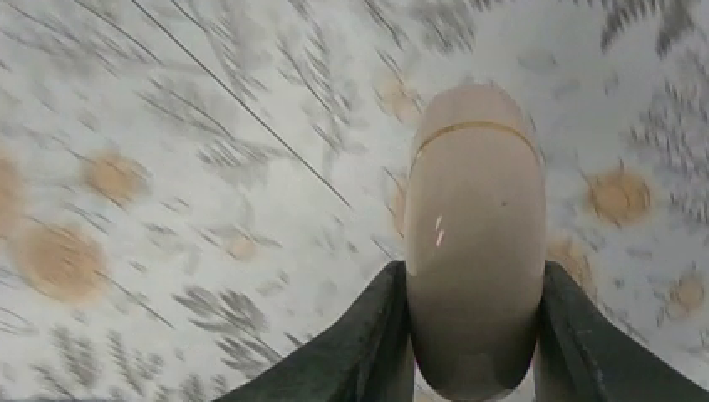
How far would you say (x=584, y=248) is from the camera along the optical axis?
247 millimetres

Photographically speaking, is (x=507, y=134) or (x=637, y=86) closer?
(x=507, y=134)

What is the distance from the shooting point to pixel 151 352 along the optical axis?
0.920 feet

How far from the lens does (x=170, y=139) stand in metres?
0.257

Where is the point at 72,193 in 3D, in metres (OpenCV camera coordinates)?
(-0.095, -0.003, 0.268)

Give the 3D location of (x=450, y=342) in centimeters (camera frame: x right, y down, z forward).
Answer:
(1.6, 2.3, 11.5)

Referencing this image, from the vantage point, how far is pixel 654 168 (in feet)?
0.773

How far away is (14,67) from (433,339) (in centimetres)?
19.9

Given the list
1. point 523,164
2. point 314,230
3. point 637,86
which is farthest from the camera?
point 314,230

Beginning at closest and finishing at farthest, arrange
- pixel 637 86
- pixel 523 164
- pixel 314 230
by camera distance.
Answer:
pixel 523 164 → pixel 637 86 → pixel 314 230

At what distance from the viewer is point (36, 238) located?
274 mm

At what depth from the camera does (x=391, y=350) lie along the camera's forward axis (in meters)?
0.104

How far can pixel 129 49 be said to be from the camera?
0.251 metres

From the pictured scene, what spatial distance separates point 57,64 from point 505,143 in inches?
7.56

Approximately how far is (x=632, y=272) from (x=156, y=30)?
18.1cm

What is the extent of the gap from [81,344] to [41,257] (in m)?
0.035

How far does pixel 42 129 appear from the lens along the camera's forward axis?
0.263 metres

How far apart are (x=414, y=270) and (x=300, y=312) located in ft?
0.526

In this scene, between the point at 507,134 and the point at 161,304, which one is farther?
the point at 161,304

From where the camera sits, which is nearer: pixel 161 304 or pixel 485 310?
pixel 485 310

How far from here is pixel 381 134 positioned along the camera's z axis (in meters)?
0.246

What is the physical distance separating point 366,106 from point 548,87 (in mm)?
61

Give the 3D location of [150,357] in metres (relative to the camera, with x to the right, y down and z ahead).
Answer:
(-0.073, 0.057, 0.281)
